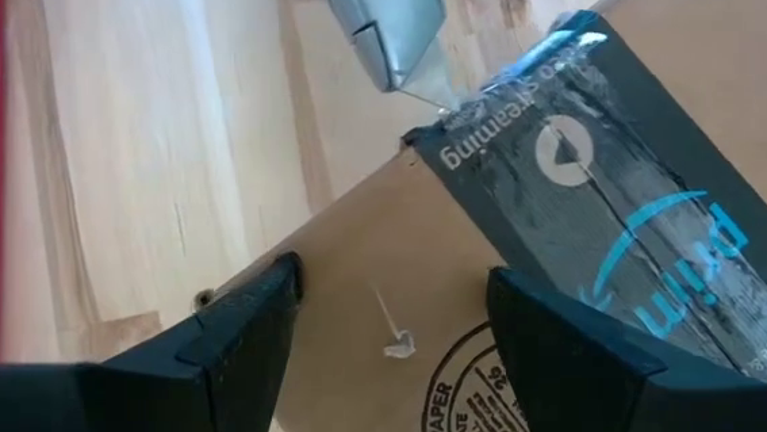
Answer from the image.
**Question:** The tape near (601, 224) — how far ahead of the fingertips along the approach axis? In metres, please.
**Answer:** 0.006m

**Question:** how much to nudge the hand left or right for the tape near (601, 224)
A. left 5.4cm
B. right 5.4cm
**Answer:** B. right 5.4cm

